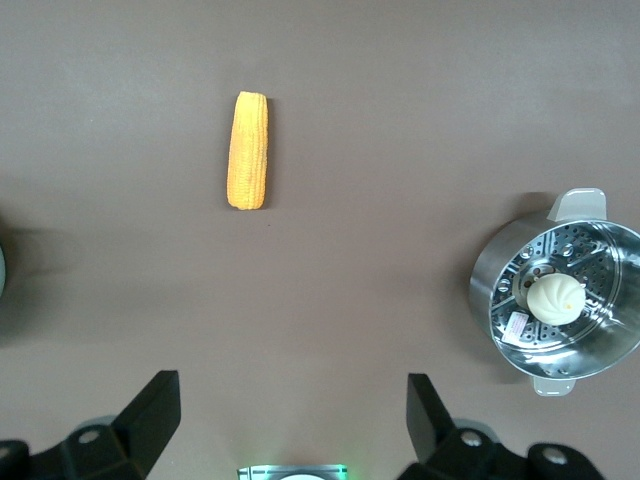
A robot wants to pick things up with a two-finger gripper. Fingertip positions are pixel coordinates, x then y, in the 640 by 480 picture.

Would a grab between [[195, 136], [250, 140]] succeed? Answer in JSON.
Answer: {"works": false, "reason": "finger_hits_object"}

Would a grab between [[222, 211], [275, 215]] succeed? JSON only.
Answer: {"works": false, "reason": "slips"}

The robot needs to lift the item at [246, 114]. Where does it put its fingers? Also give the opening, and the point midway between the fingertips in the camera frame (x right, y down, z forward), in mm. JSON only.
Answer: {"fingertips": [[224, 150], [275, 155]], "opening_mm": 71, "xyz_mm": [-100, -123, 537]}

